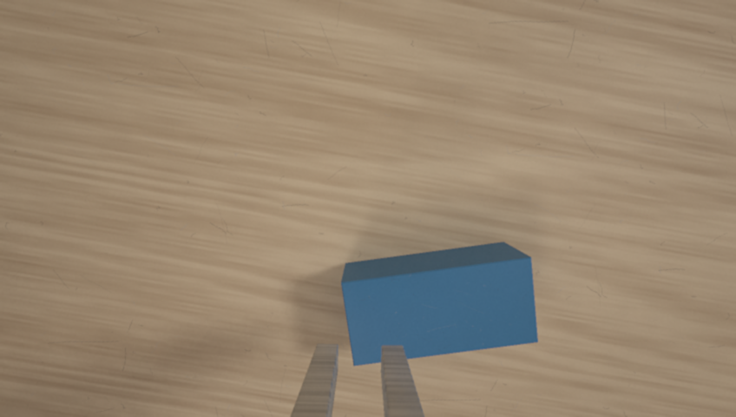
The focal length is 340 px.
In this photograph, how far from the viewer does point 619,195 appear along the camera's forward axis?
0.15 meters

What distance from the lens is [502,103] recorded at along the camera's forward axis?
14.9 cm

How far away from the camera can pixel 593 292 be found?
6.27 inches

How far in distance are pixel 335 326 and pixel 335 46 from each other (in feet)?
0.41

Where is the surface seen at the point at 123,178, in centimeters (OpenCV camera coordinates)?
(-10.9, -1.3, 15.3)

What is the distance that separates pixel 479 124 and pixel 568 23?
0.181 feet

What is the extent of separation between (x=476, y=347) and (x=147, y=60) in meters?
0.18

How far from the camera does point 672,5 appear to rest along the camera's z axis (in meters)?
0.14

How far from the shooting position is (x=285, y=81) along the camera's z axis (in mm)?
148

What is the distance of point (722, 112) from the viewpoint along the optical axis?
0.15 m

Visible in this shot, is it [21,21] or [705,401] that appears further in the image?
[705,401]

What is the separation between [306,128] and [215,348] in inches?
4.42

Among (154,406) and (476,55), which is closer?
(476,55)

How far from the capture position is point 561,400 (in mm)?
166

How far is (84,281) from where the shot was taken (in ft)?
0.52

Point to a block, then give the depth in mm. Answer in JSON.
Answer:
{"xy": [440, 301], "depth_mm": 131}

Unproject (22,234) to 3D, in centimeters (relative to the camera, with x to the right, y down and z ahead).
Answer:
(-15.7, 1.2, 15.6)
